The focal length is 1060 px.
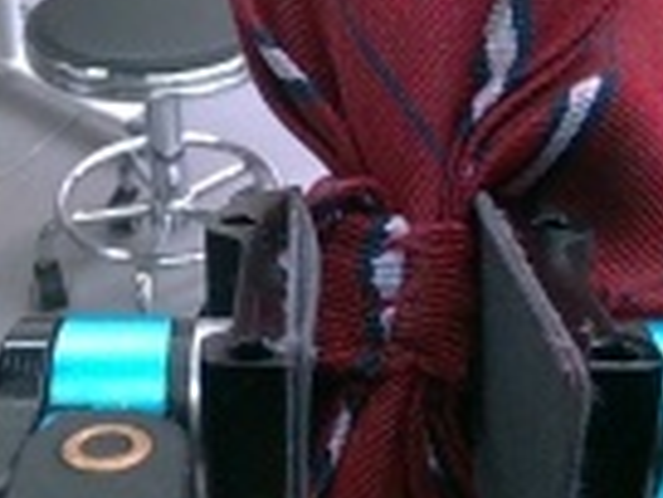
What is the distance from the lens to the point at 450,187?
0.361 feet

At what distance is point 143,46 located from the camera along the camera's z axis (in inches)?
48.17

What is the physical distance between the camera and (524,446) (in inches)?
3.43

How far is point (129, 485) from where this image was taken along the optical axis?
0.219ft

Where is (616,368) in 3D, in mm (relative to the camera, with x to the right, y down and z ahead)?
(20, 9, 77)

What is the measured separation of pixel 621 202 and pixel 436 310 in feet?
0.095

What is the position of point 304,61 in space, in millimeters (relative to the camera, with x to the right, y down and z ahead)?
(-3, -21, 119)

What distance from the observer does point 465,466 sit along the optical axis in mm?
103

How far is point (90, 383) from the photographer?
0.085 meters

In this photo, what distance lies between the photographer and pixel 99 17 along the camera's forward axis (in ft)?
4.221

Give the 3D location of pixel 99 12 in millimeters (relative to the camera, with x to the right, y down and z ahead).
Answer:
(-288, -293, 1295)

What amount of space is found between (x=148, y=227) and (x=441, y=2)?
1447 mm

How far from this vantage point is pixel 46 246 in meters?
1.543

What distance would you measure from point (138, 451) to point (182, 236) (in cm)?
145.0

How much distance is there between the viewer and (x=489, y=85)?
0.360 ft

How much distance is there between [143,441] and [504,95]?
5.8 centimetres
